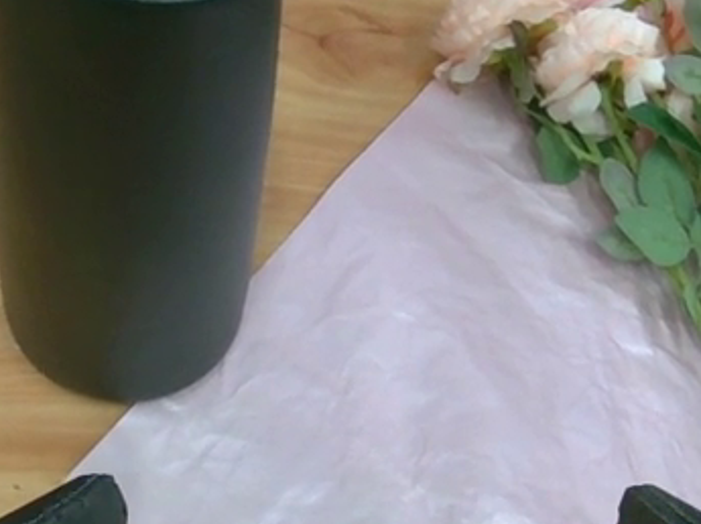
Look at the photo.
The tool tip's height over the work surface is 21.7 cm.
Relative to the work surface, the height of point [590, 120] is 2.8 cm.
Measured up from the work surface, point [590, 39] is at 6.1 cm.
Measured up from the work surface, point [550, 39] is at 5.1 cm.
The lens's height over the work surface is 35.7 cm.
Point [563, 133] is 1.8 cm above the work surface.
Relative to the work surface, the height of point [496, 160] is 0.0 cm.
